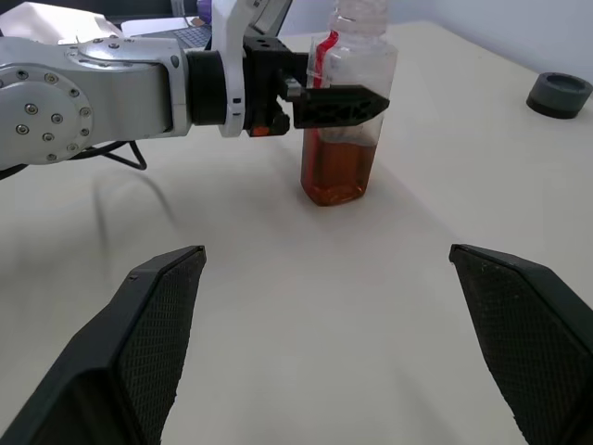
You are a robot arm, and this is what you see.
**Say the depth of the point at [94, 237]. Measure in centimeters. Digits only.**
29.1

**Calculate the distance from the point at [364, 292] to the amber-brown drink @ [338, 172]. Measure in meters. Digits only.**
0.100

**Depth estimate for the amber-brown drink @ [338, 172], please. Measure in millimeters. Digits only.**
301

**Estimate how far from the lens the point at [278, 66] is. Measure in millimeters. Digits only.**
246

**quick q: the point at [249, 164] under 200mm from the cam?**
no

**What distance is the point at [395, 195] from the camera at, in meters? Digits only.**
0.341

